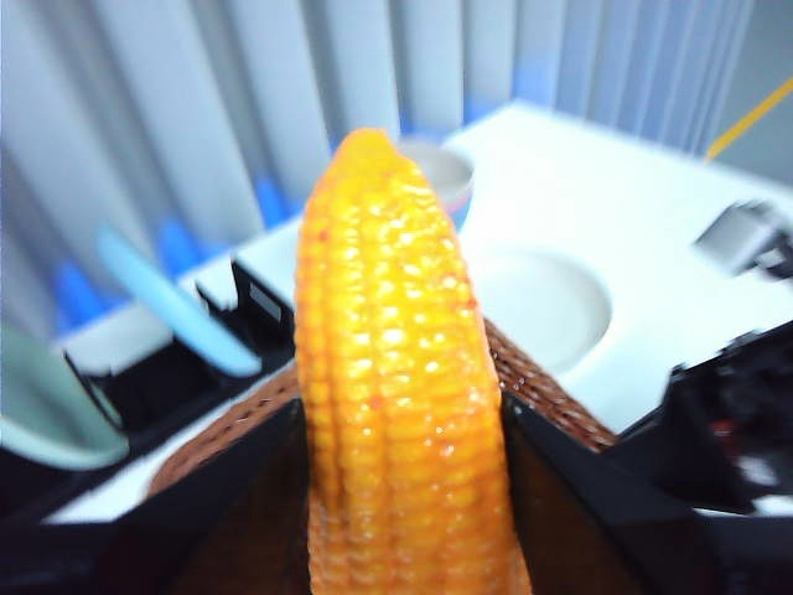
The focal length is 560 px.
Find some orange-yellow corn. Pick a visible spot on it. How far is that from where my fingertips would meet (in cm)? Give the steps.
Where the fingertips would meet: pixel (405, 412), depth ≈ 13.3 cm
Orange-yellow corn: pixel (397, 373), depth ≈ 11.0 cm
Ahead = object depth - fingertip depth = 11.0 - 13.3 = -2.3 cm
Right of the fingertips ≈ -0.2 cm
Down from the fingertips ≈ -1.2 cm
Straight-line distance = √(ahead² + right² + down²) = √((-2.3)² + (-0.2)² + (-1.2)²) = 2.6 cm
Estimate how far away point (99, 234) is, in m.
0.48
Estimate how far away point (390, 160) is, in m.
0.12
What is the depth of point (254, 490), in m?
0.09
